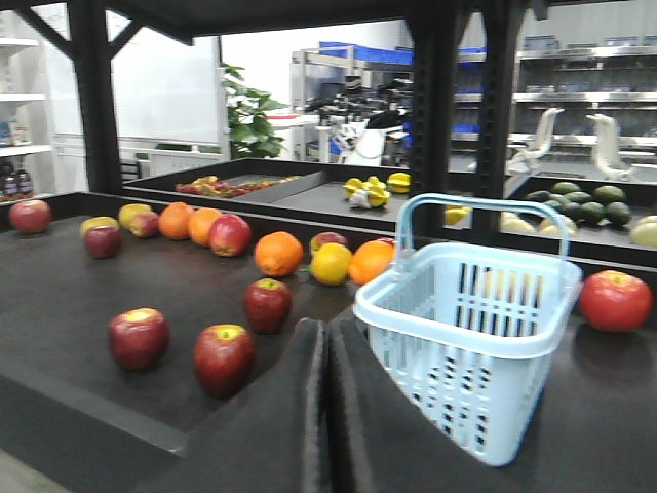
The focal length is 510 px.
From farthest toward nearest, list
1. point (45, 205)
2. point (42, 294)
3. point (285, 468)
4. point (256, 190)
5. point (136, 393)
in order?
point (256, 190)
point (45, 205)
point (42, 294)
point (136, 393)
point (285, 468)

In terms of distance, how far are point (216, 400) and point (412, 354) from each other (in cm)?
26.0

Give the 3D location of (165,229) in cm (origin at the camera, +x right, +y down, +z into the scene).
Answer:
(-40.1, -0.7, 128.1)

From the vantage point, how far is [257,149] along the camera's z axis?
3.114m

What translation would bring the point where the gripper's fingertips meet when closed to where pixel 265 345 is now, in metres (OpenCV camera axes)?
(-0.089, 0.138, 0.635)

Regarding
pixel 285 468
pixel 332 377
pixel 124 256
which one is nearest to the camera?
pixel 285 468

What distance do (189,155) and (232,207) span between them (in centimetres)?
100.8

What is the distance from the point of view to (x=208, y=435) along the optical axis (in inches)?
18.03

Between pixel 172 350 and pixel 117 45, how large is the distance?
1187mm

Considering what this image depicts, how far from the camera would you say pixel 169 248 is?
4.094 ft

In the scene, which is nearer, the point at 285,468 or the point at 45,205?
the point at 285,468

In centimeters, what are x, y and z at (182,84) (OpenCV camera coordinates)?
(-62.2, -64.3, 222.0)

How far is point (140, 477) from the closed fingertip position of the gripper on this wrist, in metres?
0.422

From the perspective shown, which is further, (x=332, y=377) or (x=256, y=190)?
(x=256, y=190)

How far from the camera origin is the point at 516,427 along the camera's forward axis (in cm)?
49.3

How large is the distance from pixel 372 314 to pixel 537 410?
257 millimetres

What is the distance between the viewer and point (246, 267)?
1102 mm

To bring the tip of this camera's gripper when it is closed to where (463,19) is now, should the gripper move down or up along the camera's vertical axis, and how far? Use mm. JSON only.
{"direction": "up", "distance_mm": 449}

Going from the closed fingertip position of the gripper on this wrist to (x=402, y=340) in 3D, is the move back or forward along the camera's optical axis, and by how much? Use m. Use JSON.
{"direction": "forward", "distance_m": 0.403}

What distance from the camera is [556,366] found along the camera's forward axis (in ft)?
2.287

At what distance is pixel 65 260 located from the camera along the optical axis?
1.160m

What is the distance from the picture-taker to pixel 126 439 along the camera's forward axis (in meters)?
0.457

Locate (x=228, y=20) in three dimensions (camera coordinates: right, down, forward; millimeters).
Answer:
(-308, -678, 1628)

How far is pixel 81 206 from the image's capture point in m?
1.577

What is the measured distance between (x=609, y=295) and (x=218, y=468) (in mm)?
828

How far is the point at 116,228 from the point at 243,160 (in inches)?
43.63

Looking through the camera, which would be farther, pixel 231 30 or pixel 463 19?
pixel 231 30
